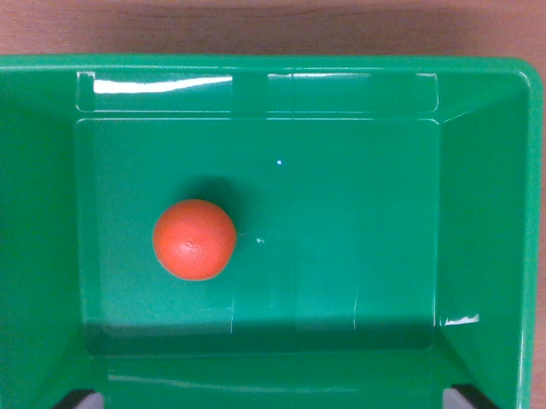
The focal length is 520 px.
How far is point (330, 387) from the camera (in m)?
0.478
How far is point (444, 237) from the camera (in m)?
0.501
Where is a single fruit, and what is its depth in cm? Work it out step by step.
Position in the image: (194, 239)
Edges: (157, 221), (229, 257)
Span in pixels = sqrt((229 - 157)^2 + (257 - 221)^2) = 80 px
Real span: about 7.0 cm
Depth = focal length * real span / span in pixels = 520 * 7.0 / 80 = 45.5 cm
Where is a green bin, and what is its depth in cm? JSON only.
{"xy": [478, 170], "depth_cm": 44.1}
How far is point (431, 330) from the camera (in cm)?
52.0
